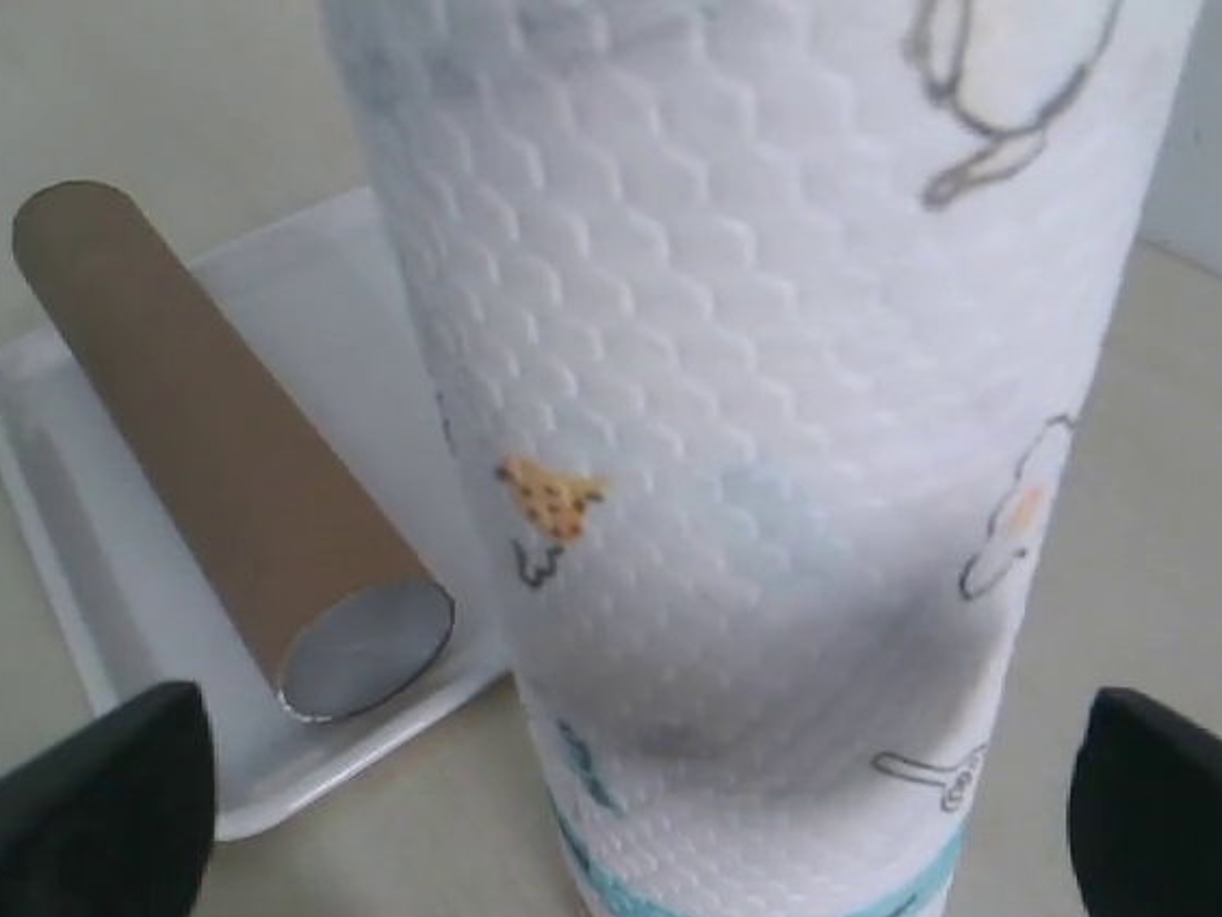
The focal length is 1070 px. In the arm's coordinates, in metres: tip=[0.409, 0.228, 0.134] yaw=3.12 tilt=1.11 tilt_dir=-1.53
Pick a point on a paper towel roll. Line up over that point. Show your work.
Paper towel roll: pixel (763, 269)
Where the gripper would land: below the image
Gap right in the image ≈ 0.016 m
Gap up in the image ≈ 0.013 m
Image right, in the arm's axes = (cos(yaw), sin(yaw)) = (cos(3.12), sin(3.12)) = (-1.000, 0.022)
Image up, in the arm's axes = (-sin(yaw), cos(yaw)) = (-0.022, -1.000)
Move = gap right · image right + gap up · image up = 0.016 · (-1.000, 0.022) + 0.013 · (-0.022, -1.000) = (-0.016, -0.013) m
New position = tip + move = (0.409, 0.228) + (-0.016, -0.013) = (0.393, 0.215) m
Distance to move = √((-0.016)² + (-0.013)²) = 0.021 m
Lined up to begin with (within 0.02 m)? 0.021 ≥ 0.02, so no
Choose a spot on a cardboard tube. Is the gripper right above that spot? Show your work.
Cardboard tube: pixel (336, 605)
Where the gripper would land: below the image
Gap right in the image ≈ -0.093 m
Gap up in the image ≈ 0.105 m
Image right, in the arm's axes = (cos(yaw), sin(yaw)) = (cos(3.12), sin(3.12)) = (-1.000, 0.022)
Image up, in the arm's axes = (-sin(yaw), cos(yaw)) = (-0.022, -1.000)
Move = gap right · image right + gap up · image up = -0.093 · (-1.000, 0.022) + 0.105 · (-0.022, -1.000) = (0.091, -0.107) m
New position = tip + move = (0.409, 0.228) + (0.091, -0.107) = (0.500, 0.121) m
Distance to move = √(0.091² + (-0.107)²) = 0.140 m
Lined up (within 0.02 m)? 0.140 ≥ 0.02, so no
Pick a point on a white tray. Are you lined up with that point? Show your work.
White tray: pixel (306, 287)
Where the gripper would land: below the image
Gap right in the image ≈ -0.165 m
Gap up in the image ≈ 0.310 m
Image right, in the arm's axes = (cos(yaw), sin(yaw)) = (cos(3.12), sin(3.12)) = (-1.000, 0.022)
Image up, in the arm's axes = (-sin(yaw), cos(yaw)) = (-0.022, -1.000)
Move = gap right · image right + gap up · image up = -0.165 · (-1.000, 0.022) + 0.310 · (-0.022, -1.000) = (0.158, -0.314) m
New position = tip + move = (0.409, 0.228) + (0.158, -0.314) = (0.567, -0.086) m
Distance to move = √(0.158² + (-0.314)²) = 0.352 m
Lined up (within 0.02 m)? 0.352 ≥ 0.02, so no
